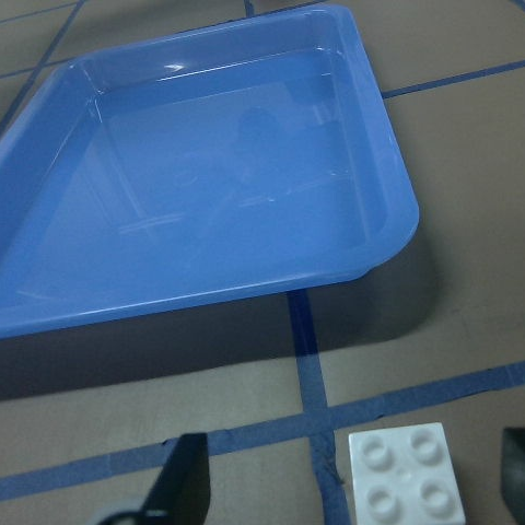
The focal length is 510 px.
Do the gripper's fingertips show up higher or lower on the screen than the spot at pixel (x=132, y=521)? In the image, the gripper's fingertips appear higher than the spot at pixel (x=132, y=521).
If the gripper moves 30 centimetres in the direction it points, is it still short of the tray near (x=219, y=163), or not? Nope.
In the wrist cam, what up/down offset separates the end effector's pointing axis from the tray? In the eye-in-hand camera, the up/down gap between the gripper's aim and the tray is 10.4 centimetres up.
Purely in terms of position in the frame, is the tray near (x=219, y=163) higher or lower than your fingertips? In the frame, the tray near (x=219, y=163) appears higher than the fingertips.
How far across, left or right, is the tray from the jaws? The left/right displacement of the tray relative to the tool tip is 7.8 centimetres left.
